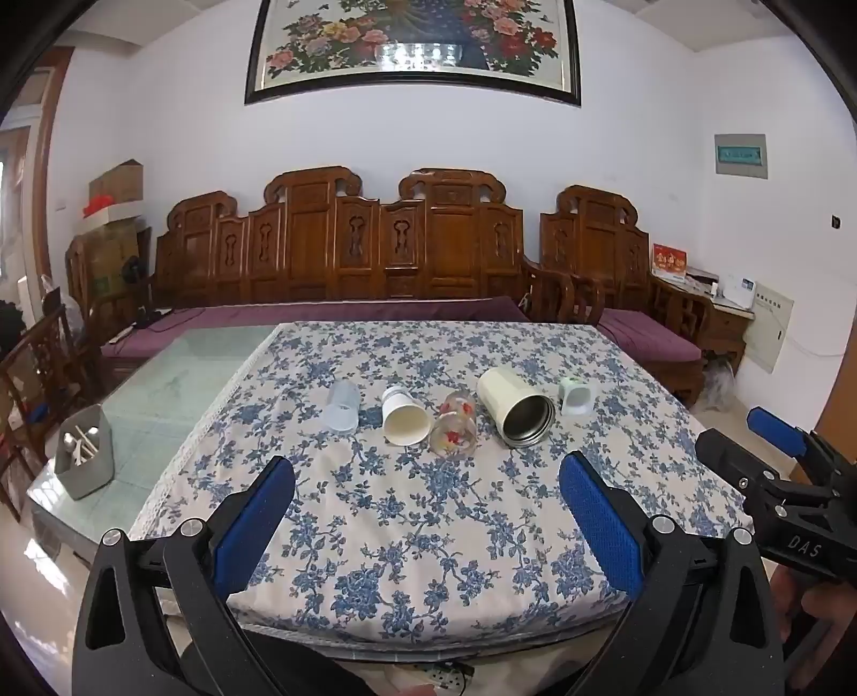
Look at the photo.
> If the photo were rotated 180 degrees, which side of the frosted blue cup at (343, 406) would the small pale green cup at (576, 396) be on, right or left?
Left
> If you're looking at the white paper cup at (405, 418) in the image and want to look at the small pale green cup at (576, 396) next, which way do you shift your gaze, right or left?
Right
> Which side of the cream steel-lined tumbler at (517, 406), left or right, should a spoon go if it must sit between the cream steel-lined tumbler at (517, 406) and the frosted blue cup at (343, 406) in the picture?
Left
